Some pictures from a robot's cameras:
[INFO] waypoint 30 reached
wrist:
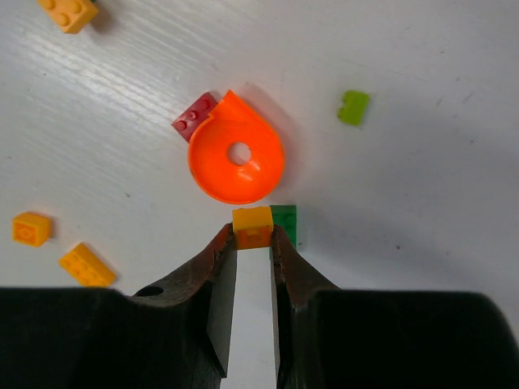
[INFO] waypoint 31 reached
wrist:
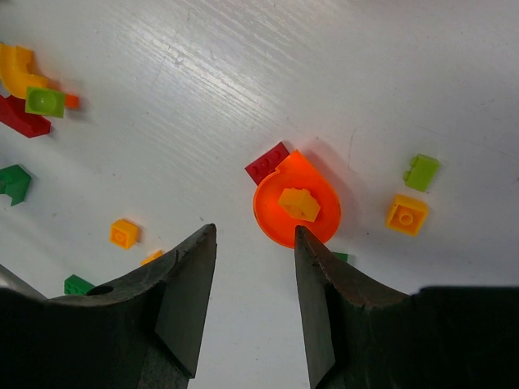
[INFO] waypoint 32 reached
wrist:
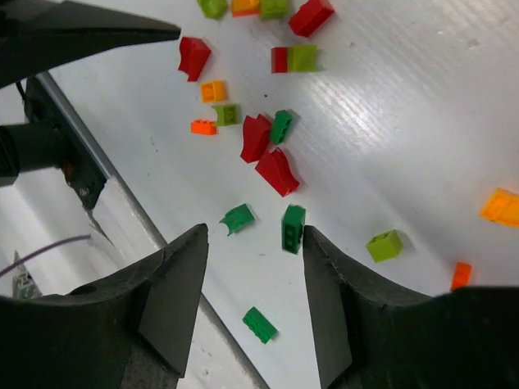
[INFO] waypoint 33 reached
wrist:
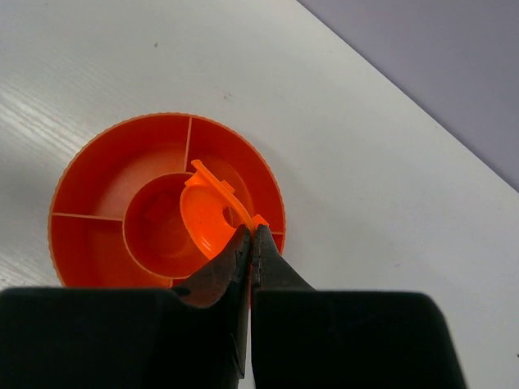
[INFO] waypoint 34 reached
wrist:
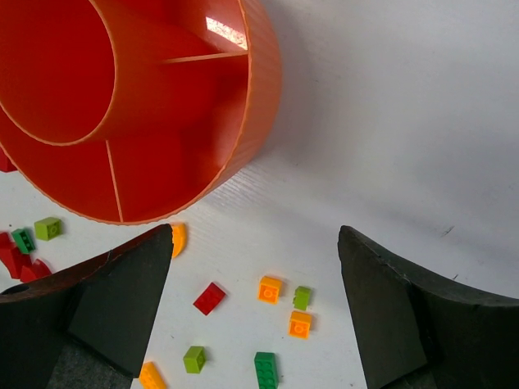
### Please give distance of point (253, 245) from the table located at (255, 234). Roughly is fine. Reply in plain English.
Best guess: 10 mm.

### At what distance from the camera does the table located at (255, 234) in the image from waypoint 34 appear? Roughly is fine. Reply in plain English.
252 mm or so.

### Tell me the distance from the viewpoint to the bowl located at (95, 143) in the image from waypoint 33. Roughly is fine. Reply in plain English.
Maybe 201 mm.

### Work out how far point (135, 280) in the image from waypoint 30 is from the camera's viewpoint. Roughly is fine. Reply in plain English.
Point (135, 280) in the image from waypoint 30 sits about 215 mm away.

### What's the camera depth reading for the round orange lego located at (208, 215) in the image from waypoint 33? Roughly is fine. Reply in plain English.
Looks like 155 mm.

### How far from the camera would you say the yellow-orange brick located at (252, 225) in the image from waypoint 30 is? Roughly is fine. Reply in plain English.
Somewhere near 143 mm.

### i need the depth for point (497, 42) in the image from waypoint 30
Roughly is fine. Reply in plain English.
145 mm from the camera.

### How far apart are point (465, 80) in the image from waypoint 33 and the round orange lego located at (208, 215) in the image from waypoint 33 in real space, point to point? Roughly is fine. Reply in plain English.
Roughly 320 mm.

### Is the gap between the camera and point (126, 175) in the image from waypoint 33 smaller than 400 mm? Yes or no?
yes

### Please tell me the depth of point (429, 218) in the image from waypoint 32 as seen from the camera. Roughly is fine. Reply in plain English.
Its depth is about 192 mm.

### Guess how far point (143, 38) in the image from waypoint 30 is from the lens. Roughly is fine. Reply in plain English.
About 156 mm from the camera.

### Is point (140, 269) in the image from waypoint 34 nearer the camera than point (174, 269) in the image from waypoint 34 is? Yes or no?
yes

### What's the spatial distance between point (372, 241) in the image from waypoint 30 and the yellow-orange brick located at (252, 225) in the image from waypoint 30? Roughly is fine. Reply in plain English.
~86 mm

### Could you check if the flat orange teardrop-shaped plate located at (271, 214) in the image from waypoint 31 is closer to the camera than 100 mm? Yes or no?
no

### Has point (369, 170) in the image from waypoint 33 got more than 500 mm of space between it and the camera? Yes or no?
no

